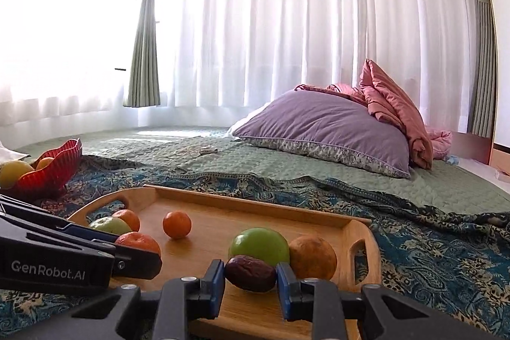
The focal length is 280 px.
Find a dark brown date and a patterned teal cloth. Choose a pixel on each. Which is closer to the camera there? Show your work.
Dark brown date: pixel (251, 273), depth ≈ 13.8 cm
Patterned teal cloth: pixel (461, 260), depth ≈ 30.8 cm
Compare the depths: 13.8 < 30.8
Closer to the camera: dark brown date
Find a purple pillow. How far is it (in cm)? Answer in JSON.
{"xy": [329, 136], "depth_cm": 90.1}
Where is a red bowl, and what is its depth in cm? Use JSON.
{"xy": [48, 174], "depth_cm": 41.5}
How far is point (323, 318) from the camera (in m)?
0.07
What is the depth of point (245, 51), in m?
1.59
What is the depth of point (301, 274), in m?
0.24
